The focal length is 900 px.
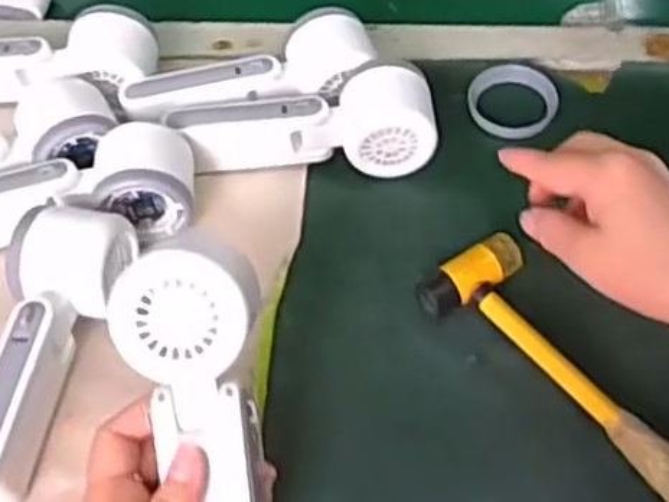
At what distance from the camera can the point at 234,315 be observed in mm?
375

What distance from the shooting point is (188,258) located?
1.212 ft

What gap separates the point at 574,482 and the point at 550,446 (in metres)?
0.021

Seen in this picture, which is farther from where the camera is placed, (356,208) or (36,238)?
(356,208)

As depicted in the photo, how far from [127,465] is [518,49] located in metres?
0.408

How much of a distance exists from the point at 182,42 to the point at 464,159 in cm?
23.6

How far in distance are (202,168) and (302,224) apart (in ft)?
0.245

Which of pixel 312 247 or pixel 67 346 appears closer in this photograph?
pixel 67 346

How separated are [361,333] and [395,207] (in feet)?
0.317

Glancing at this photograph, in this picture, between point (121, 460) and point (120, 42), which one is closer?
point (121, 460)

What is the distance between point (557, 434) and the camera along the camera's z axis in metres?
0.462

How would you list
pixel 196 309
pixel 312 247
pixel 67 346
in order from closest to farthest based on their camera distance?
pixel 196 309 < pixel 67 346 < pixel 312 247

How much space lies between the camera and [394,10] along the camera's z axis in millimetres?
1015

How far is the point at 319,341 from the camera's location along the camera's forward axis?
0.513 m

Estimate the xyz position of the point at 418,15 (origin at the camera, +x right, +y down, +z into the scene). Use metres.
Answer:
(0.096, -0.267, 1.022)

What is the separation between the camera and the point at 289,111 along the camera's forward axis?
56.1 cm

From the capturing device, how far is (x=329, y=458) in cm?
46.8

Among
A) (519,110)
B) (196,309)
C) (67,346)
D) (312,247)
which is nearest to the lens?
(196,309)

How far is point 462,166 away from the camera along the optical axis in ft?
1.902

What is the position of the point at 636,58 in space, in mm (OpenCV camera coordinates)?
(213, -136, 630)

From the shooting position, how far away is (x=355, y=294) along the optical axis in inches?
21.08

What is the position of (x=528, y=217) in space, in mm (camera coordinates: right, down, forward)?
(99, -17, 460)

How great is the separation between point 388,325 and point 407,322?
1.1 centimetres
